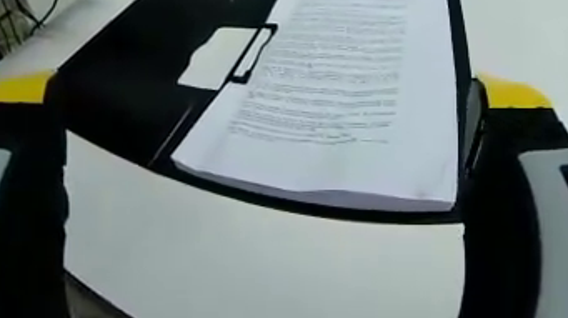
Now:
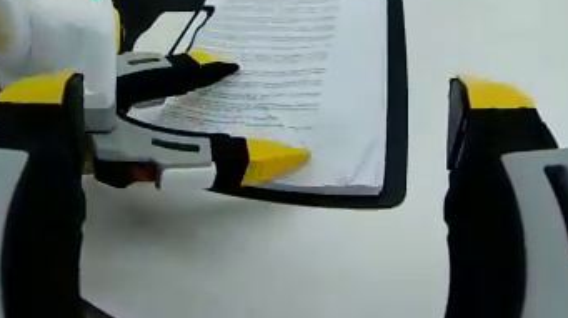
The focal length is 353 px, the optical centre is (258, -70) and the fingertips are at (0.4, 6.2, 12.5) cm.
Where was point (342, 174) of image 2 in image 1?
[420, 189]
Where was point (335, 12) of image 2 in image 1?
[402, 35]
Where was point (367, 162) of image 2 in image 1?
[442, 179]
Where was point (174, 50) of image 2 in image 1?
[237, 66]
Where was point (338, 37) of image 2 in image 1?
[407, 59]
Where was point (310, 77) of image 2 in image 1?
[383, 97]
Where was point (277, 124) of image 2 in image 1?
[352, 141]
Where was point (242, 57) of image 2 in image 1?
[310, 75]
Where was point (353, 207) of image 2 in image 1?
[421, 223]
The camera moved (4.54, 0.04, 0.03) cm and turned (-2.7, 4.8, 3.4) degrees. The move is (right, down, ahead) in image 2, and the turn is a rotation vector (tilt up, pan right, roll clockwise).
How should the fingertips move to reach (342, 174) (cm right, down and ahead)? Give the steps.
Same point in image 1: (420, 189)
Lens distortion: too large to triangulate
Depth by eye ≈ 17.7 cm
Right of the camera ≈ 5.2 cm
Down from the camera ≈ 15.2 cm
From the fingertips = (right, down, depth) - fingertips = (5.2, 15.2, 17.7) - (0.4, 6.2, 12.5) = (4.8, 9.0, 5.2) cm
Would the fingertips close on that exact spot? no
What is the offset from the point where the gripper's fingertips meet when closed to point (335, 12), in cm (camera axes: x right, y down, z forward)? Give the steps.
Same point in image 1: (402, 35)
Lens distortion: too large to triangulate
Depth by eye ≈ 33.3 cm
Right of the camera ≈ 7.6 cm
Down from the camera ≈ 8.0 cm
From the fingertips = (right, down, depth) - fingertips = (7.6, 8.0, 33.3) - (0.4, 6.2, 12.5) = (7.2, 1.8, 20.8) cm
Would the fingertips close on that exact spot? no
